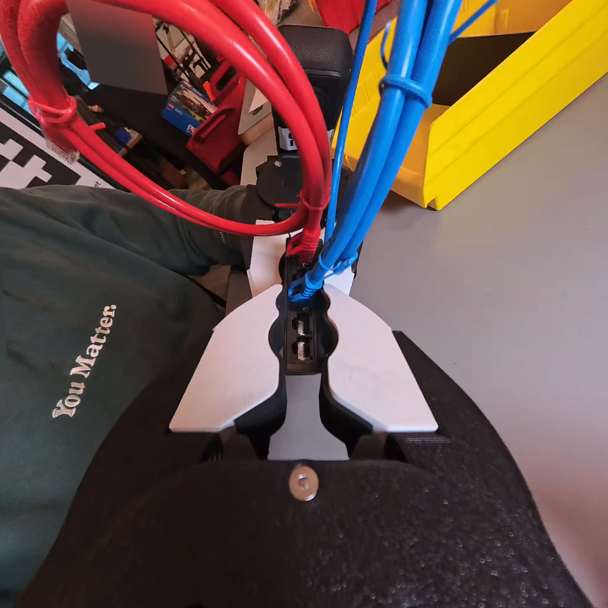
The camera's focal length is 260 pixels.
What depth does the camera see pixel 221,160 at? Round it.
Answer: 0.98 metres
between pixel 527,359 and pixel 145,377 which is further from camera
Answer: pixel 145,377
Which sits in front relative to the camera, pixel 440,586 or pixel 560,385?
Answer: pixel 440,586
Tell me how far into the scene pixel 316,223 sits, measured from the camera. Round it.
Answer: 0.12 metres
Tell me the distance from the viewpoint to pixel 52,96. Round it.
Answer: 0.09 metres
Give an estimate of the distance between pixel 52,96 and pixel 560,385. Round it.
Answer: 0.30 metres
